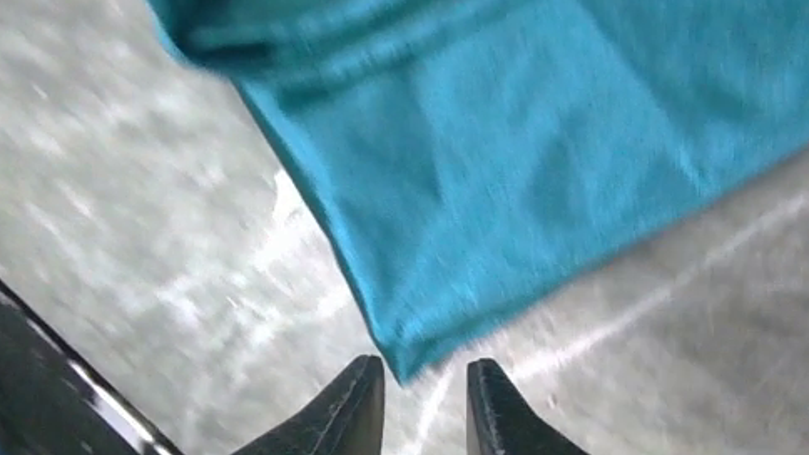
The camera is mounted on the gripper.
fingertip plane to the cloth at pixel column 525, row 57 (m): 0.102
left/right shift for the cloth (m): right 0.026
